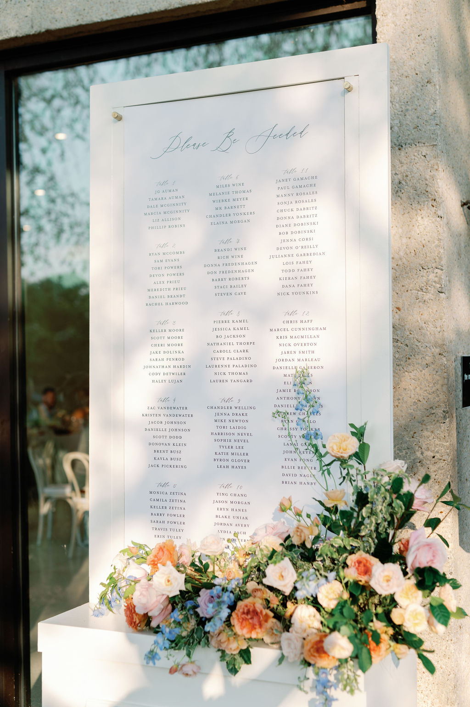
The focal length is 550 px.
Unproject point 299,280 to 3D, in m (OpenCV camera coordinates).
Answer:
(0.17, -0.19, 1.45)

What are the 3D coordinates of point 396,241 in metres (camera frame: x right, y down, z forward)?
(0.49, -0.34, 1.67)

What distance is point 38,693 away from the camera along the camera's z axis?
2.25 metres

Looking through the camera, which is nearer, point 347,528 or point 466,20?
point 347,528

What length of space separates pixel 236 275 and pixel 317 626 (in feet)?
2.88

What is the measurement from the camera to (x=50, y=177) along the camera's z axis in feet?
7.93

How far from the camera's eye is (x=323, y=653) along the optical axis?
3.47ft

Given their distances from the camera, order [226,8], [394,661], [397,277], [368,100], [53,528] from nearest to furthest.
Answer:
1. [394,661]
2. [368,100]
3. [397,277]
4. [226,8]
5. [53,528]

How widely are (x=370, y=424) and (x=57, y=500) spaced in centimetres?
159

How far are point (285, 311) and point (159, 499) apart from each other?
632 millimetres

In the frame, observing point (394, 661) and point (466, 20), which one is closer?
point (394, 661)

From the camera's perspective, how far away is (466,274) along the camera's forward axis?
1.84 meters

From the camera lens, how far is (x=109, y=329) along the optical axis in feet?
5.36

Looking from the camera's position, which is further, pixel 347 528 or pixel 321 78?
pixel 321 78

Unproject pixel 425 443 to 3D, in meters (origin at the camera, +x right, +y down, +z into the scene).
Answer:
(0.56, 0.26, 1.62)

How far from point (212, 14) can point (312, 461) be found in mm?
1638

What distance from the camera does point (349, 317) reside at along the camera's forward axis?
1400 mm

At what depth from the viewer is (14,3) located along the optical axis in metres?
2.18

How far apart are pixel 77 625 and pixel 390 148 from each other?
1574 millimetres

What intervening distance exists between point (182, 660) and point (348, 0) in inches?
81.3

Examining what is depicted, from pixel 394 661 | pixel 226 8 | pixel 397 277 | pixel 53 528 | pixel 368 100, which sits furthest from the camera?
pixel 53 528

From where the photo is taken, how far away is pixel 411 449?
163cm

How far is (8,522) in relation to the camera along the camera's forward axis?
2.28 m
